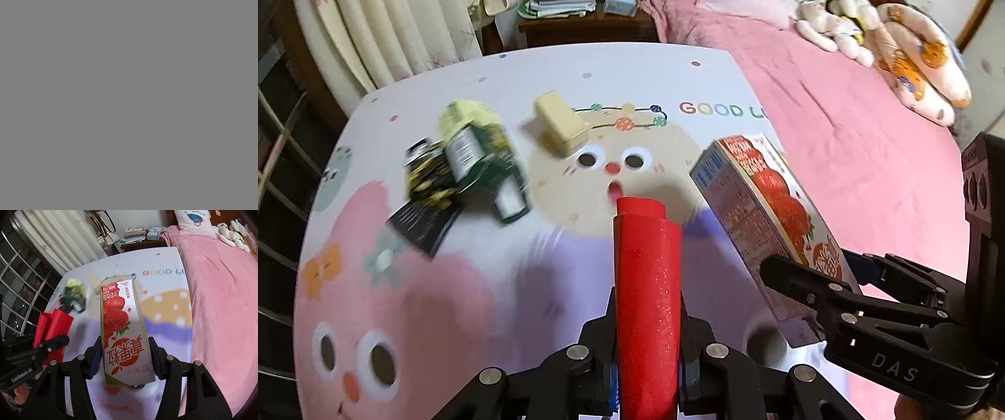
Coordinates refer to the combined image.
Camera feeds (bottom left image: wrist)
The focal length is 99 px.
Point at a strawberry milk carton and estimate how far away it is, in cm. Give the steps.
Position in the image: (124, 332)
Edge pixels: (101, 337), (145, 330)
Size in pixels = sqrt((145 - 101)^2 + (337 - 330)^2) = 45 px
Physical size: about 4.9 cm
Depth = focal length * physical size / size in pixels = 99 * 4.9 / 45 = 10.8 cm
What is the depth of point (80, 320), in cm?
26.7
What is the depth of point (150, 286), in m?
0.235
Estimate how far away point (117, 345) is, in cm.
9.9
